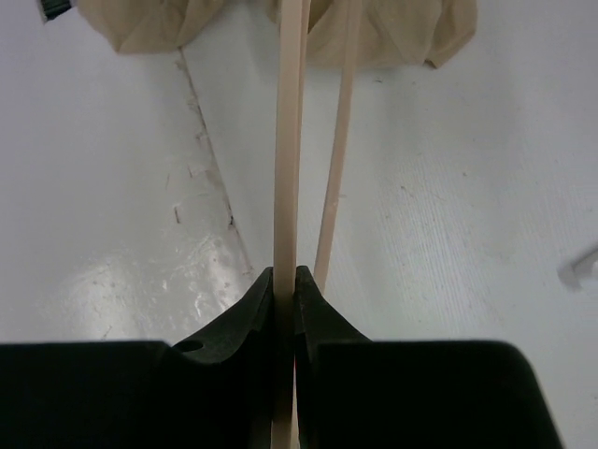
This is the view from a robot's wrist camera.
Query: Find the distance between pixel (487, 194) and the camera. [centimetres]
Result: The depth at pixel (487, 194) is 37.1 centimetres.
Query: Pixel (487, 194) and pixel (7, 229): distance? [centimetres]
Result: Measured point to point, pixel (487, 194) and pixel (7, 229) are 51.1 centimetres apart.
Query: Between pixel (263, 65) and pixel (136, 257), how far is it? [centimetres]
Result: The vector from pixel (136, 257) to pixel (263, 65) has a length of 24.1 centimetres.
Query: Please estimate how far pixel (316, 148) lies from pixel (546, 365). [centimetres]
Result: Straight-line distance, pixel (316, 148) to pixel (546, 365): 32.8 centimetres.
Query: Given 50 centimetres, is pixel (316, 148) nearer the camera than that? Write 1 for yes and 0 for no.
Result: 1
